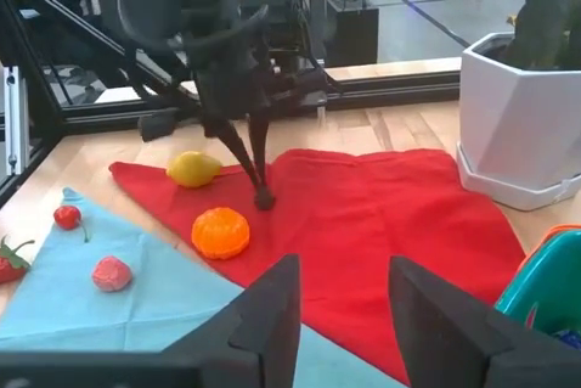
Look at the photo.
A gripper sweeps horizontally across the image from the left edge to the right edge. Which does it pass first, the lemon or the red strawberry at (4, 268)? the red strawberry
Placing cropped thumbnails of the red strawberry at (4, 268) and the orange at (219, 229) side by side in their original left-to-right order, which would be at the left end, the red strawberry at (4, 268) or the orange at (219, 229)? the red strawberry
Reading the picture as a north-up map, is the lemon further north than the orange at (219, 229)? yes
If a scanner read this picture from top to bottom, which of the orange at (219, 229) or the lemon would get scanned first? the lemon
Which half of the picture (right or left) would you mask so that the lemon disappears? left
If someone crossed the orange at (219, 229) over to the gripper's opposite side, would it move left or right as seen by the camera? right
